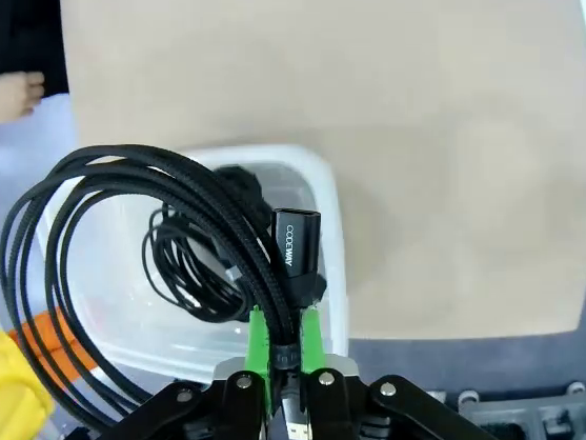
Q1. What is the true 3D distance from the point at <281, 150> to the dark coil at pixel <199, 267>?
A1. Around 0.192 meters.

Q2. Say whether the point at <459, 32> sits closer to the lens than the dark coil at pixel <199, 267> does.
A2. Yes

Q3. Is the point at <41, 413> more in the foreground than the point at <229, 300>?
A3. No

